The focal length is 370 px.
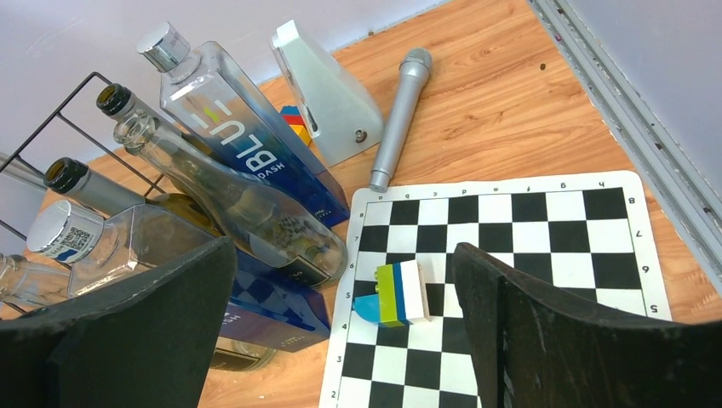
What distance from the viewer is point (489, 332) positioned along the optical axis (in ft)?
0.350

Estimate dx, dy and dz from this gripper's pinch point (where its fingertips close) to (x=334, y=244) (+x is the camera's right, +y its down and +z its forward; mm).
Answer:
(-22, 33, 293)

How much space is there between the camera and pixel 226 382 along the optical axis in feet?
1.523

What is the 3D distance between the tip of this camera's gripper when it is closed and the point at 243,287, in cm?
19.9

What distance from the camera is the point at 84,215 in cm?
21.6

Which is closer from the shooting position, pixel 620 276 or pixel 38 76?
pixel 620 276

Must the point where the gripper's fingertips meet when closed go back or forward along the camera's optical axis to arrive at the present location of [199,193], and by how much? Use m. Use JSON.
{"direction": "forward", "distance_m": 0.156}

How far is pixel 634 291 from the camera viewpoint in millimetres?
344

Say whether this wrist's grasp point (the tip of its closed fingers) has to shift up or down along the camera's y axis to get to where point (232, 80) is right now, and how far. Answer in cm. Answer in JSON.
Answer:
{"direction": "up", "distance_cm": 12.1}

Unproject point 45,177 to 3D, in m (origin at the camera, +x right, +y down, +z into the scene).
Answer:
(-0.239, -0.019, 0.277)

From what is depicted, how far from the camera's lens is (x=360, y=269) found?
1.517 ft

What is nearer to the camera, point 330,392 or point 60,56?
point 330,392

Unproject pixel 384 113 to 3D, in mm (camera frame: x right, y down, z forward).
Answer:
(43, -139, 573)

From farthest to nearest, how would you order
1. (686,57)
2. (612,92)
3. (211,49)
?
(612,92), (686,57), (211,49)

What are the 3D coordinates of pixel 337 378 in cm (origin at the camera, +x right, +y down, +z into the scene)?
(-2.2, 20.1, 41.3)

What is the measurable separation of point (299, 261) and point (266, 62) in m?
0.493

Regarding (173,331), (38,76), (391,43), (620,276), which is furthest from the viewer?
(38,76)

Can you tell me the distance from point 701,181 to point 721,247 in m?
0.094

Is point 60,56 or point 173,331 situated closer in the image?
point 173,331

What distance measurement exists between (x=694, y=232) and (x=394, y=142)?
13.41 inches

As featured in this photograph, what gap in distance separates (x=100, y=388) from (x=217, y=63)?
0.923ft

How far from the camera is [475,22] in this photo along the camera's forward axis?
1.931 feet

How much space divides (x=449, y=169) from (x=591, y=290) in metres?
0.212

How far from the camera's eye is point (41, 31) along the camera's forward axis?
625 mm

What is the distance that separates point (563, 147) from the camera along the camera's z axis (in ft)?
1.436

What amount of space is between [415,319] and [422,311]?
13mm

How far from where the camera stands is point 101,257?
22.3 cm
